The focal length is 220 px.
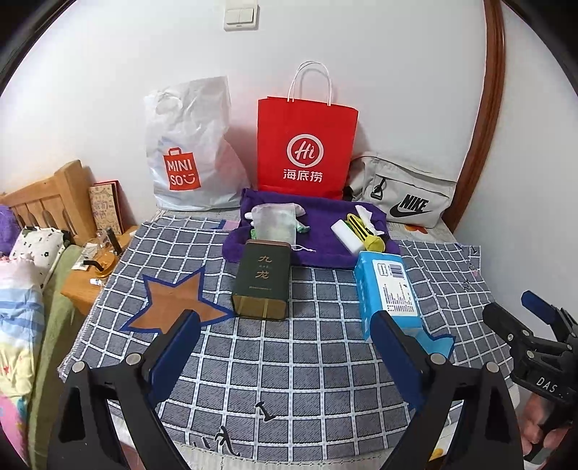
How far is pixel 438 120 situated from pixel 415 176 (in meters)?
0.251

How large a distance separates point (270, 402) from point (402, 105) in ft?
2.492

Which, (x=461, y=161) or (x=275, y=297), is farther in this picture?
(x=461, y=161)

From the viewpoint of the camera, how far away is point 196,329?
104mm

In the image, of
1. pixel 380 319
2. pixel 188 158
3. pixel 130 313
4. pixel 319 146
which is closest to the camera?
pixel 380 319

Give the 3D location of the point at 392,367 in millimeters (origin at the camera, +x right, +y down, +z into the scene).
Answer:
(48, 52, 82)

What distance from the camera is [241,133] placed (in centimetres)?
55.7

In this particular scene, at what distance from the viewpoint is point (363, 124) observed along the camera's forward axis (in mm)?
534

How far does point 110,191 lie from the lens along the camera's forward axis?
2.008 feet

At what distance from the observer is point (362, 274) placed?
36.6 centimetres

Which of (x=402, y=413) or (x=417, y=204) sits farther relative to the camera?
(x=417, y=204)

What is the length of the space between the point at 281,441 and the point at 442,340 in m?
0.315

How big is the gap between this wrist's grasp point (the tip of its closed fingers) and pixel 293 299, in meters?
0.246

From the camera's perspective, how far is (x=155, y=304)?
1.076ft

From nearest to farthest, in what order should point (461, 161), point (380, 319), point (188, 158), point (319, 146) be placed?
point (380, 319), point (188, 158), point (319, 146), point (461, 161)

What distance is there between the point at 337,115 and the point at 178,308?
50.4cm

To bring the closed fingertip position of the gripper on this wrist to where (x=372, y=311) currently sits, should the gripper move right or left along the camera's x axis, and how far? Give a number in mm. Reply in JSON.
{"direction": "right", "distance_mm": 128}

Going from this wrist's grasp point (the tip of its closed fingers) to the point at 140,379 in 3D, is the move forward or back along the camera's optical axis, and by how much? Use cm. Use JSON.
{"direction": "back", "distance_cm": 7.3}

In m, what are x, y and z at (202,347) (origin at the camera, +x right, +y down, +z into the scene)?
(-0.121, 0.141, 0.287)

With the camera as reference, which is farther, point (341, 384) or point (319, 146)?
point (319, 146)

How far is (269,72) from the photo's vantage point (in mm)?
438

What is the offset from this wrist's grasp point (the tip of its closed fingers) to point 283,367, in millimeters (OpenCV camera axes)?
(-2, 127, 151)

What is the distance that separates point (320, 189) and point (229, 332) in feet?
1.332

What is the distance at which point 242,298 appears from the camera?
0.986 feet

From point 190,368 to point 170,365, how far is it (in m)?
0.238

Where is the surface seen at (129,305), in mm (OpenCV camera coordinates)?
(-273, 95, 311)

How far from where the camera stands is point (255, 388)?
254 millimetres
